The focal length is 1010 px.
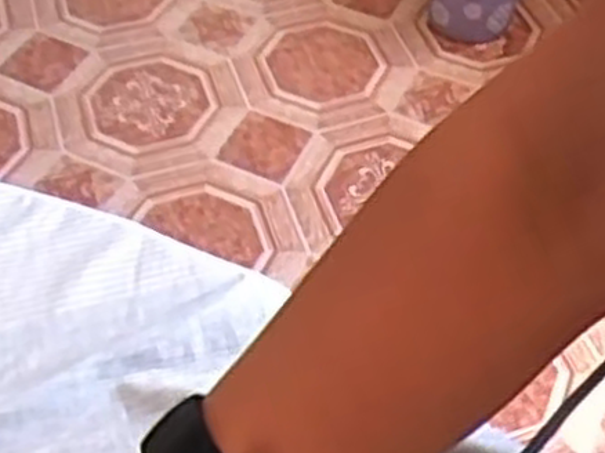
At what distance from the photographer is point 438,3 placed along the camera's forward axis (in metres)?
1.768

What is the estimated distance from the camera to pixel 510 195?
0.290 m

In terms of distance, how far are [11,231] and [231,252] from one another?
3.197 ft

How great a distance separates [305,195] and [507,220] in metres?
1.313

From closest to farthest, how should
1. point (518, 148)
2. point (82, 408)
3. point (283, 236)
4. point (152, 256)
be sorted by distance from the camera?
point (518, 148) → point (82, 408) → point (152, 256) → point (283, 236)

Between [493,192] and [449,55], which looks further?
[449,55]

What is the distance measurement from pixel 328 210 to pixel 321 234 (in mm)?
44

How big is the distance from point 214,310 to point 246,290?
2.1cm

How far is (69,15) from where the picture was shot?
196.9 cm

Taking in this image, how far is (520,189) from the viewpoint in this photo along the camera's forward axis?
288 mm

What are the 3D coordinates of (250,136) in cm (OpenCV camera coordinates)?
(-8.6, -15.3, 170.9)

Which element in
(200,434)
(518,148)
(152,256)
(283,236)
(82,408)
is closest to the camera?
(518,148)

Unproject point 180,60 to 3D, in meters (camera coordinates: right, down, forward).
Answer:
(-0.227, -0.311, 1.885)

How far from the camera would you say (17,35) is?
1984 mm

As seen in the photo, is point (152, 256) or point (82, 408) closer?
point (82, 408)

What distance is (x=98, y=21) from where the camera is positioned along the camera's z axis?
1.972m

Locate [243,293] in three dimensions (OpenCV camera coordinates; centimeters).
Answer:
(-3.0, 3.4, 52.8)

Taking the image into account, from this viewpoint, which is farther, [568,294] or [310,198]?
[310,198]

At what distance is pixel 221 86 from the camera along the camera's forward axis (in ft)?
6.105

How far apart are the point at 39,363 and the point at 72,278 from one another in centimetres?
5.4

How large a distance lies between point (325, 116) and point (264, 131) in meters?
0.108

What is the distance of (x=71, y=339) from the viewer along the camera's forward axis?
0.523 meters

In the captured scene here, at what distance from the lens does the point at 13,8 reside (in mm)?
2045
